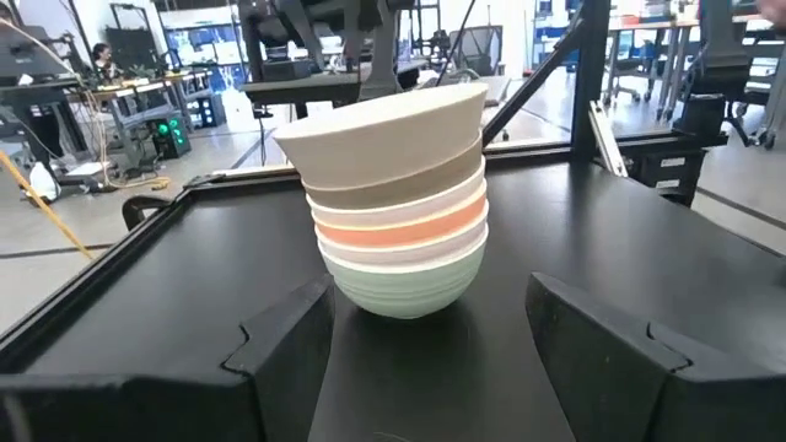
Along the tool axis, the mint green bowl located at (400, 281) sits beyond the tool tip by 15.9 cm.
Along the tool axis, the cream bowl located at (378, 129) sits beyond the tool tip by 14.7 cm.
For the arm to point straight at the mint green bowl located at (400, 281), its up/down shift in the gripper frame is 8.1 cm down.
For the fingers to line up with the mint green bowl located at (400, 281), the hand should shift 0.7 cm to the left.
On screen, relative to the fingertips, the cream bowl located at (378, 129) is higher.
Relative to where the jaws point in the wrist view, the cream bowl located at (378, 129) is 2.8 cm up.
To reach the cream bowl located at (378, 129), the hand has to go left.
